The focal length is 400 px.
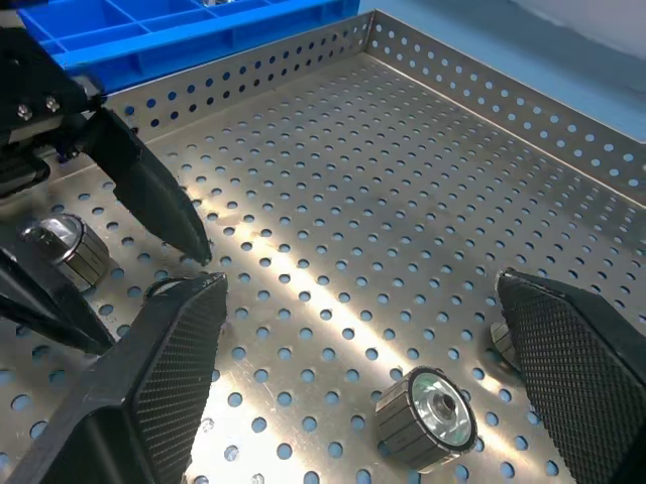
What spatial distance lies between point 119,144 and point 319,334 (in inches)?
5.41

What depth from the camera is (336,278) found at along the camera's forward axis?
0.243m

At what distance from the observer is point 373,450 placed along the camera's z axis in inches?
7.34

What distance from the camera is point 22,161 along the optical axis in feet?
0.525

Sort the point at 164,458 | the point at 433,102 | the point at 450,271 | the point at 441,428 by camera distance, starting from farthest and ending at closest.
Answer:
the point at 433,102 → the point at 450,271 → the point at 441,428 → the point at 164,458

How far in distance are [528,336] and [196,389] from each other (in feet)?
0.237

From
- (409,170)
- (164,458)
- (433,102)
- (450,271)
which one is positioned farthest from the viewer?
(433,102)

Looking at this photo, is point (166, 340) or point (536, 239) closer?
point (166, 340)

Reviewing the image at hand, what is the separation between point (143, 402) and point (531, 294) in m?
0.079

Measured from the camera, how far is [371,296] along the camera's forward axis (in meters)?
0.239

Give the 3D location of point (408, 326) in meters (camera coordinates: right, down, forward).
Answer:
(0.053, 0.049, 0.230)

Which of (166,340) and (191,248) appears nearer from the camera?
(166,340)

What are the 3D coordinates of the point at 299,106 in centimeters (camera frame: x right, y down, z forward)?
(-1.6, -12.3, 36.1)

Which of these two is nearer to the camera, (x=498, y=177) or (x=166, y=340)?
(x=166, y=340)

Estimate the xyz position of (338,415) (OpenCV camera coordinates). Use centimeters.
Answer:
(1.0, 8.5, 19.3)

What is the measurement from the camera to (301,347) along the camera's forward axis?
212 mm

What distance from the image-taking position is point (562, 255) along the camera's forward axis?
29.4 cm

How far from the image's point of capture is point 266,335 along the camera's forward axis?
214mm

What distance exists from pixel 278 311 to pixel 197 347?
0.471 ft

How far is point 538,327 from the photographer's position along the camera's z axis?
0.276 feet

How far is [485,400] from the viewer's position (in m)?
0.209

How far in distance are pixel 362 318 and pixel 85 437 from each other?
186mm

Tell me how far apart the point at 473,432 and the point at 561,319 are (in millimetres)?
116
